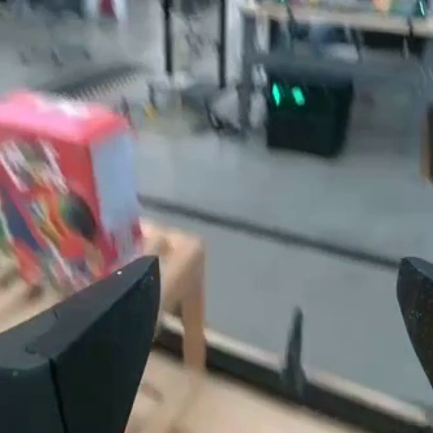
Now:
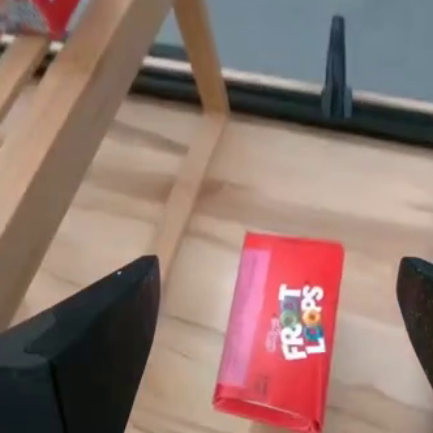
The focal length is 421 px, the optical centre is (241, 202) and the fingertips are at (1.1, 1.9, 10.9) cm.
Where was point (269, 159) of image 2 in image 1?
[229, 418]
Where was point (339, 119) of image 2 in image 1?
[293, 392]
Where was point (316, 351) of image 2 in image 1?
out of view
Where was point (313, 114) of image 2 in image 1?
[271, 382]
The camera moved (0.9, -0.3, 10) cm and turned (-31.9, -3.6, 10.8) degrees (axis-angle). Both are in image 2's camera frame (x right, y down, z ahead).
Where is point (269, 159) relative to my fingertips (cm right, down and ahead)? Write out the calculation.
Same point in image 1: (229, 418)
Lens distortion: small
Without the rotation = (229, 418) rotated by (31.9, 3.6, -10.8) degrees = (271, 165)
Shift in y = 165 - 159 = 6 px, too small to triangulate
Depth ≈ 35.0 cm
Right of the camera = (x - centre x) × depth / focal length = (269 - 241) × 35.0 / 421 = 2.3 cm
Down from the camera = (y - centre y) × depth / focal length = (159 - 202) × 35.0 / 421 = -3.6 cm
Offset = (right, down, depth) - fingertips = (2.3, -3.6, 35.0) - (1.1, 1.9, 10.9) = (1.2, -5.5, 24.1) cm
Between the fingers? no
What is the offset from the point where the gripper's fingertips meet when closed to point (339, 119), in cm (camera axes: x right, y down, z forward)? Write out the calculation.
Same point in image 1: (293, 392)
Lens distortion: small, but the point shifts too little to triangulate reliably
Depth ≈ 33.7 cm
Right of the camera = (x - centre x) × depth / focal length = (339 - 241) × 33.7 / 421 = 7.8 cm
Down from the camera = (y - centre y) × depth / focal length = (119 - 202) × 33.7 / 421 = -6.6 cm
Offset = (right, down, depth) - fingertips = (7.8, -6.6, 33.7) - (1.1, 1.9, 10.9) = (6.7, -8.5, 22.8) cm
Between the fingers? no
